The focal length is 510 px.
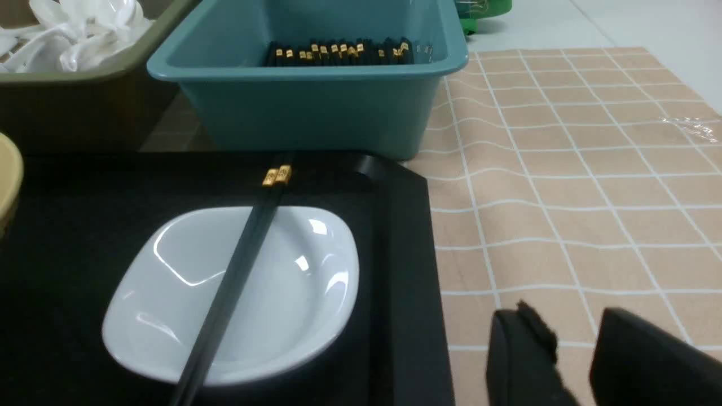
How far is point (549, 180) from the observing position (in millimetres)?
388

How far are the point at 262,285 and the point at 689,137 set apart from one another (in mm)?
368

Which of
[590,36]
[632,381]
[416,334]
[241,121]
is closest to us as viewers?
[632,381]

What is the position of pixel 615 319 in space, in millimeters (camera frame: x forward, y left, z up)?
(102, -48, -21)

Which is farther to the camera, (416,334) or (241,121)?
(241,121)

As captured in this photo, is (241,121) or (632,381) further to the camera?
(241,121)

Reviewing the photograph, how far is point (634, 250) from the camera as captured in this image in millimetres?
329

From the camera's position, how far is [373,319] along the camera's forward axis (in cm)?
28.8

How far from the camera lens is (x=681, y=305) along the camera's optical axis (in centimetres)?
29.5

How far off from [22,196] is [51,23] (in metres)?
0.17

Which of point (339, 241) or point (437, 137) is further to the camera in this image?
point (437, 137)

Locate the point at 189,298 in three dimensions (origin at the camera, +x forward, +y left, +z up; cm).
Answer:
(28.9, 10.2, -4.9)

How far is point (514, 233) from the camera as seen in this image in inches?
13.56

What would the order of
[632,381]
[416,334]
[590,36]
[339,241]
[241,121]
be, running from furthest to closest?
[590,36] → [241,121] → [339,241] → [416,334] → [632,381]

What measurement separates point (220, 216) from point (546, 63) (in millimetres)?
402

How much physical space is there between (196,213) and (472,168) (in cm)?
21.1

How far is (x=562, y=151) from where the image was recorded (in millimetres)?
416

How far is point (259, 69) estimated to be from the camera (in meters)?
0.35

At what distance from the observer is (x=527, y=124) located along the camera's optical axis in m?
0.45

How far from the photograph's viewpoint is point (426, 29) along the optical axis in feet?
1.62

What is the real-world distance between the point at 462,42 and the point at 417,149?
0.09 m

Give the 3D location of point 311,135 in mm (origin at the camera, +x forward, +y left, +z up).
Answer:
(396, 47, 59)

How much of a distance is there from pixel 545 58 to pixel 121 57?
418mm
